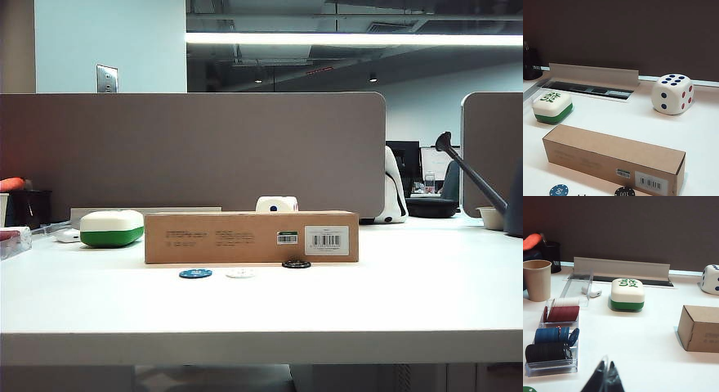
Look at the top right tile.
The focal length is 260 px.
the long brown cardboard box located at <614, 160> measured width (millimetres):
90
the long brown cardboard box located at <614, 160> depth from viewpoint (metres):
0.485
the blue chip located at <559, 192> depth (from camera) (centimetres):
52.1
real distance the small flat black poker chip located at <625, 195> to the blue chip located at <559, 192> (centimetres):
13.0
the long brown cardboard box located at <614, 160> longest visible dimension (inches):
11.6
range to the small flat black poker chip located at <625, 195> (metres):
0.488
